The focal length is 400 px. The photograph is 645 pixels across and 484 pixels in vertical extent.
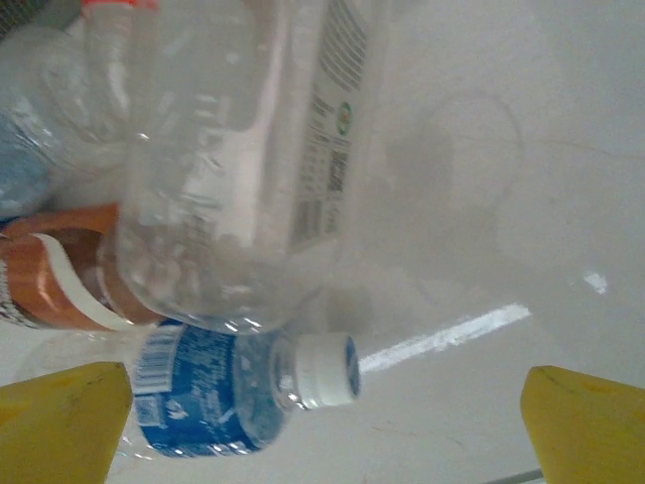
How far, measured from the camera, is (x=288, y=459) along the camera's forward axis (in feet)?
0.72

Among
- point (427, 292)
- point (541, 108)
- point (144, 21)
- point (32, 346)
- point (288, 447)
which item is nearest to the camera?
point (144, 21)

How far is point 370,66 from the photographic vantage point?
0.564 ft

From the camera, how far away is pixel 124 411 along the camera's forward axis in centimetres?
9.3

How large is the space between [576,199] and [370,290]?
9.7cm

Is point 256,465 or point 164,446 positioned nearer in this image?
point 164,446

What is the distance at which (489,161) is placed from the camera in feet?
0.55

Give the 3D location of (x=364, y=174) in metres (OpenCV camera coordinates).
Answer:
(0.020, -0.031, 0.181)

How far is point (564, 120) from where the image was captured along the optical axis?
159mm

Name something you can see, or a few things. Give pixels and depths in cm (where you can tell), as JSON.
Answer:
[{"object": "big clear bottle", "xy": [252, 161]}, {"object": "blue-label bottle", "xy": [217, 388], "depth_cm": 15.4}]

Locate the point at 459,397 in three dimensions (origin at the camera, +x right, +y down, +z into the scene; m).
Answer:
(0.067, 0.076, 0.191)

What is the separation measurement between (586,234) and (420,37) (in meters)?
0.11

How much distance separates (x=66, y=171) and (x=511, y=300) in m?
0.20

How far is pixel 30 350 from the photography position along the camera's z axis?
0.799 ft

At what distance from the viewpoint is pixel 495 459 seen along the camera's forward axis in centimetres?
19.3

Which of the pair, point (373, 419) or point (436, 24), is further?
point (373, 419)

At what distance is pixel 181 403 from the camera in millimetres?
156

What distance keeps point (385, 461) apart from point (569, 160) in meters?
0.17
